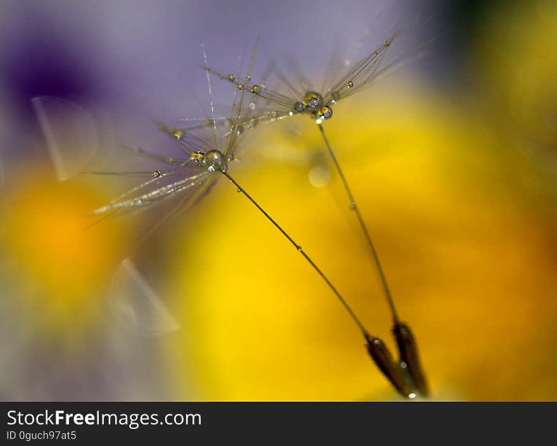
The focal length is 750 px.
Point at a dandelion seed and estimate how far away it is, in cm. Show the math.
Location: (325, 112)
Edge pixels: (330, 86), (419, 390)
Size in pixels = sqrt((419 - 330)^2 + (390 - 86)^2) = 317 px
Actual size: about 1.4 cm
Depth = focal length * actual size / size in pixels = 750 * 1.4 / 317 = 3.3 cm
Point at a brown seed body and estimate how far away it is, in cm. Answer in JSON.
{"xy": [410, 356], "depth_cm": 3.1}
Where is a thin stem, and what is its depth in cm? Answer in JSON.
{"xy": [362, 226], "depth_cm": 3.5}
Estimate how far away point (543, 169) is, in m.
0.040
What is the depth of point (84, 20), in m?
0.038
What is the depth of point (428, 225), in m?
0.041
